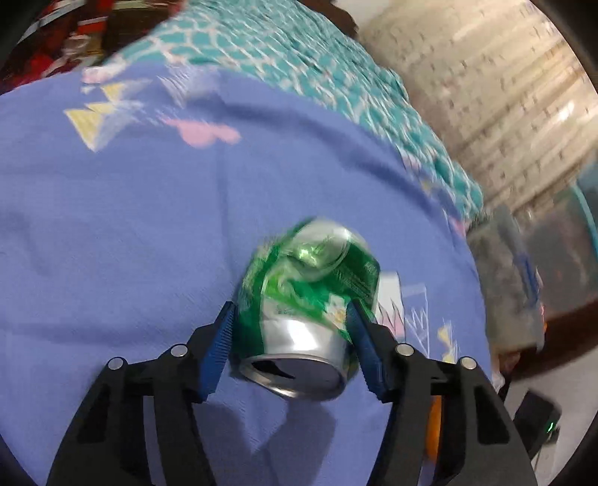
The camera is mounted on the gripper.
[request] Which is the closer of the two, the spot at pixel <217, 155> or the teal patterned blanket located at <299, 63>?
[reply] the spot at pixel <217, 155>
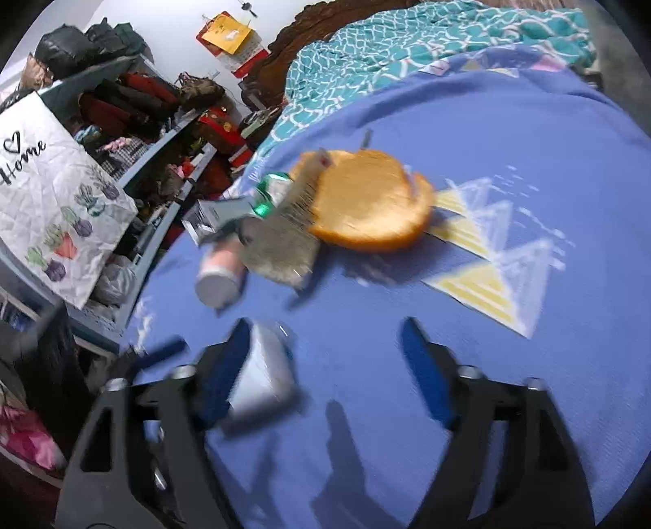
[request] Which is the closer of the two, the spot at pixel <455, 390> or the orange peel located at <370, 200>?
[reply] the spot at pixel <455, 390>
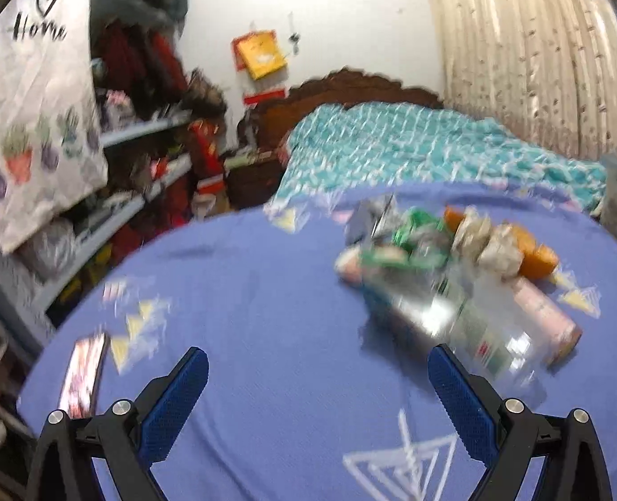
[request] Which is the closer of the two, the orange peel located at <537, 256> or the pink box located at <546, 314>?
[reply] the pink box
